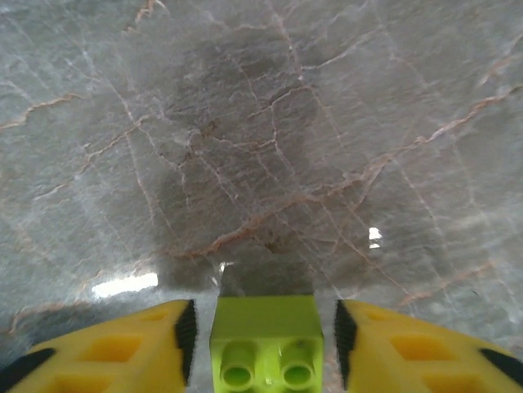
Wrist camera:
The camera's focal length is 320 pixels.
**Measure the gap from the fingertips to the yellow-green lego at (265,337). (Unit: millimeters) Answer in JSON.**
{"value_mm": 8}

